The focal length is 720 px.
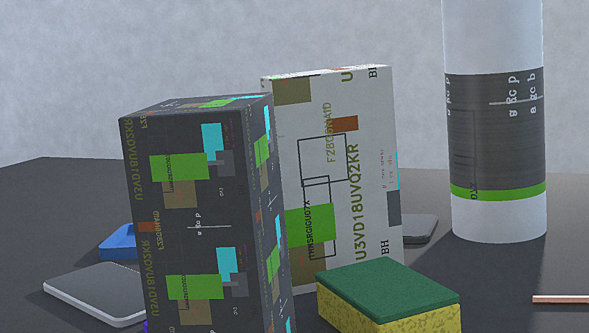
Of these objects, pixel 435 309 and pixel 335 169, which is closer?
pixel 435 309

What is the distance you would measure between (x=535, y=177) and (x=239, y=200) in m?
0.366

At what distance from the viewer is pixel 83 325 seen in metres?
0.561

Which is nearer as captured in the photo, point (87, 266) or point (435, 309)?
point (435, 309)

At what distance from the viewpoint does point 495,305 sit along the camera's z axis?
1.729ft

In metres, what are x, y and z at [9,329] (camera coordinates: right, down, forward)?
(-0.225, 0.128, 0.568)

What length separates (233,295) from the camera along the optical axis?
0.395 m

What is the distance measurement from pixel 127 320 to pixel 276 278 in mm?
173

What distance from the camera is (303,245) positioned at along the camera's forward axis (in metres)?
0.574

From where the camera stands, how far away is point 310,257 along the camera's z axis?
57.8 cm

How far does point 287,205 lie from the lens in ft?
1.853

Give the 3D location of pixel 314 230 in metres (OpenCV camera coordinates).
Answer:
(0.016, 0.051, 0.575)

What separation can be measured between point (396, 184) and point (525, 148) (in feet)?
0.446

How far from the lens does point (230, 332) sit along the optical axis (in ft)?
1.315

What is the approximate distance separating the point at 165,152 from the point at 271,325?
11.7cm

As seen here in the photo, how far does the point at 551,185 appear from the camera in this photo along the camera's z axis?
2.744ft

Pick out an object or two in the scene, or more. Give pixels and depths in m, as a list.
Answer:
- sponge (385,300): 0.471 m
- box (337,168): 0.571 m
- phone (103,293): 0.604 m
